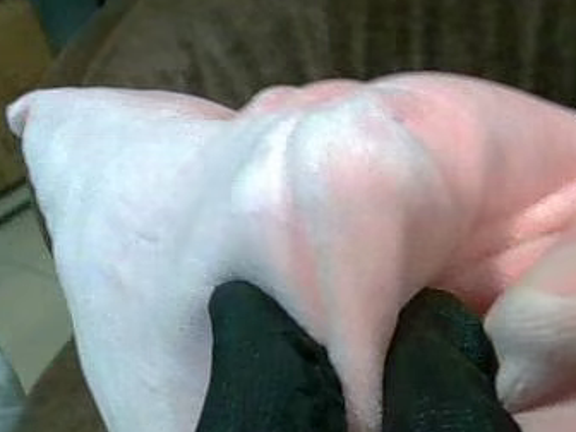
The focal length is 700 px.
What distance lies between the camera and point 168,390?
0.116 metres

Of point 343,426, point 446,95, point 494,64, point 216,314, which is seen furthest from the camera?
point 494,64

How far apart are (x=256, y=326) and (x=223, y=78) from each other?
622 millimetres

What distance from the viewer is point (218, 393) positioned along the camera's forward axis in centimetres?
6.7

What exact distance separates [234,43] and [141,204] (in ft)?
1.837

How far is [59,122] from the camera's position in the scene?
211mm

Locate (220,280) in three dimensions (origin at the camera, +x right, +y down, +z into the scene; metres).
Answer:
(-0.009, 0.009, 0.094)

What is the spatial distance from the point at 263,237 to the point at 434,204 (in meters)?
0.021

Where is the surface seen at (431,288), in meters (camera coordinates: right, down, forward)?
(0.017, 0.009, 0.084)

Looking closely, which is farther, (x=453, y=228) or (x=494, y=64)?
(x=494, y=64)

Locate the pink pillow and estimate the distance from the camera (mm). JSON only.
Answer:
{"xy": [304, 184], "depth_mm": 84}

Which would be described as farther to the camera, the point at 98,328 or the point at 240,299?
the point at 98,328

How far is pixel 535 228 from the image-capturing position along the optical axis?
100 mm

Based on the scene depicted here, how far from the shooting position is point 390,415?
6.5cm

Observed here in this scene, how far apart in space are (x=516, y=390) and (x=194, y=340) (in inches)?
1.93

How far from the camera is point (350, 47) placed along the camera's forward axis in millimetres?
672

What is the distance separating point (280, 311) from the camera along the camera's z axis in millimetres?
78

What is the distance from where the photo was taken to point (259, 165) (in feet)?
0.300
